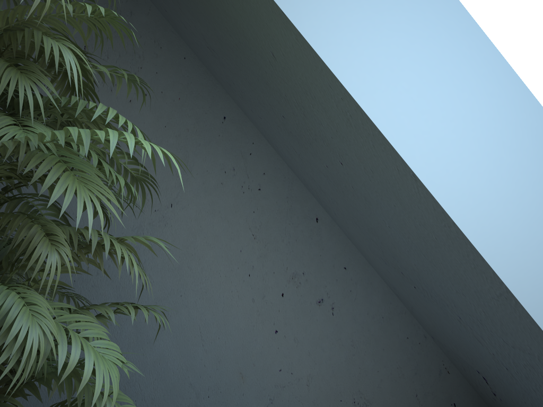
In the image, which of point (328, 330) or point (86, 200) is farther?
point (328, 330)

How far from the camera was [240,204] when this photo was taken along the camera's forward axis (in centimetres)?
210

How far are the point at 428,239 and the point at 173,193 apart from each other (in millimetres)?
1181

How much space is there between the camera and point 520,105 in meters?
1.06

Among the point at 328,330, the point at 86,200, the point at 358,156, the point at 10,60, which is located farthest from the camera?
the point at 328,330

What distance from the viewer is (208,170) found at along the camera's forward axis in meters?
2.09

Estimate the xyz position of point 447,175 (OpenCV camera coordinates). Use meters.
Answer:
(0.39, -0.06, 1.04)

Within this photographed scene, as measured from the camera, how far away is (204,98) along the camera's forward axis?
2.09 meters

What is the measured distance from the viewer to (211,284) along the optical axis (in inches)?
81.8

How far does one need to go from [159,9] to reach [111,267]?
44.7 inches

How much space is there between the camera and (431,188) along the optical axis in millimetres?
1031

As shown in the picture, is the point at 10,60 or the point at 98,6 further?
the point at 10,60

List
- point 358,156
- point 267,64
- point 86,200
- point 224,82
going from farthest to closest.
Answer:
point 224,82
point 267,64
point 358,156
point 86,200

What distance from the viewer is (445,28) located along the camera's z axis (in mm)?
1044

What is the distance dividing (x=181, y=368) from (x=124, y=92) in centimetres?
123

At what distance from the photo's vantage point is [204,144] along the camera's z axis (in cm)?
209

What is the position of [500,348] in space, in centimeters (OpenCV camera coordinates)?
(69, 43, 141)

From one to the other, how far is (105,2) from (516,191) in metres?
1.83

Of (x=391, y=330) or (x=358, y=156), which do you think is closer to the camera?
(x=358, y=156)

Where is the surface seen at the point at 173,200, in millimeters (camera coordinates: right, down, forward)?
(-430, -15, 2067)

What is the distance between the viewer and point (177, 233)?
2.06m

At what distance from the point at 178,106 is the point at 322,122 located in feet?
3.20

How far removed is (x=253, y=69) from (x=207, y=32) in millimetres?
291
